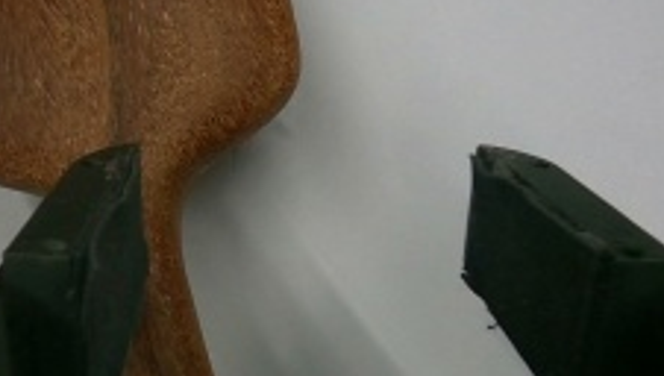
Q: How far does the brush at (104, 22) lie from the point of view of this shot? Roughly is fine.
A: Approximately 0.12 metres
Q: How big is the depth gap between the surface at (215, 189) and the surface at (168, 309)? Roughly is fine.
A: Approximately 0.04 metres
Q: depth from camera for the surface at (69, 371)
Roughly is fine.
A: Approximately 0.06 metres
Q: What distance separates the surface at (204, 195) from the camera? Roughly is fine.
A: Approximately 0.15 metres
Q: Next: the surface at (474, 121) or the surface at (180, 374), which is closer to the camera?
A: The surface at (180, 374)
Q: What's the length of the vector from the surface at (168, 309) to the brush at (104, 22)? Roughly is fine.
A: Approximately 0.06 metres
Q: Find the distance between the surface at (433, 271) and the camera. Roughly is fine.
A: Approximately 0.14 metres
